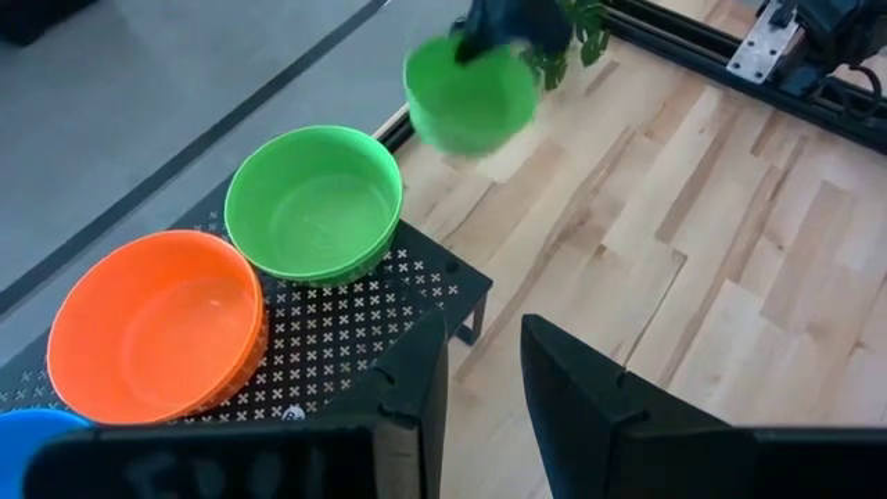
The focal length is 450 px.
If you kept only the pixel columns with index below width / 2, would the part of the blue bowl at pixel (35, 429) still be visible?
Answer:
Yes
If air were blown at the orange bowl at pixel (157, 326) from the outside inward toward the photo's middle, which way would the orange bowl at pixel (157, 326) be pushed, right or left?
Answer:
Right
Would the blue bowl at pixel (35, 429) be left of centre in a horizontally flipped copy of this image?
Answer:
No
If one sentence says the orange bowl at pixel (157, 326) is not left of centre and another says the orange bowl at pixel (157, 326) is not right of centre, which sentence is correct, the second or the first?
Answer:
The second
